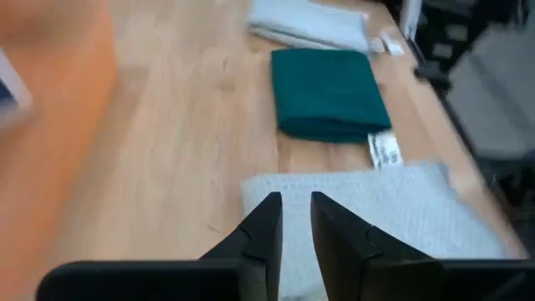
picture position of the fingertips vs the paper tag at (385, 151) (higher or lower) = lower
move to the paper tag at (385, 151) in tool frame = right 11.1 cm / down 4.0 cm / forward 17.0 cm
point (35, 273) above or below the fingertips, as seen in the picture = below
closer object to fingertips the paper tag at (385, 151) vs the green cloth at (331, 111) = green cloth
